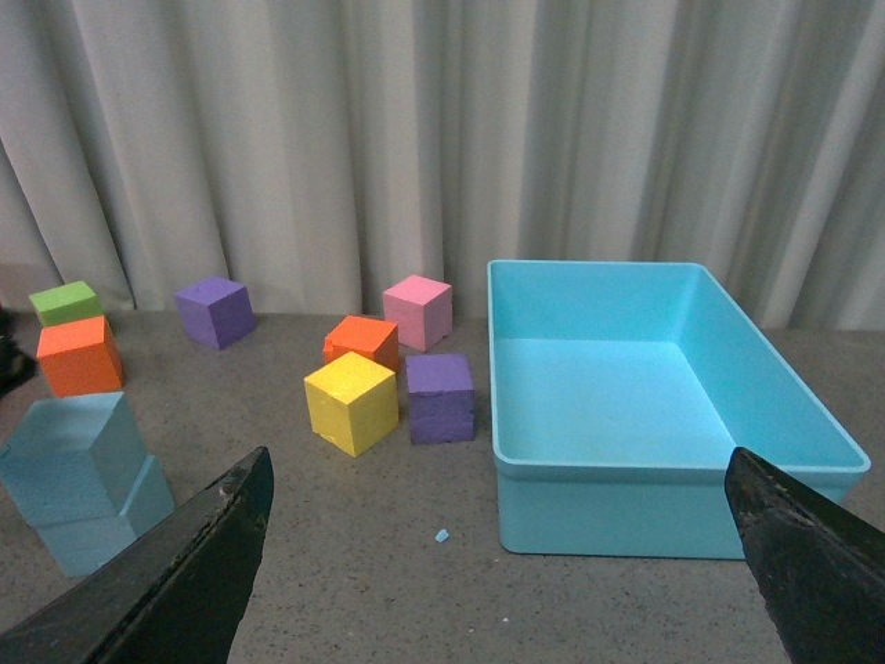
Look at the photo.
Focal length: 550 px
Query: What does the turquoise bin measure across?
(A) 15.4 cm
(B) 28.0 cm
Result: B
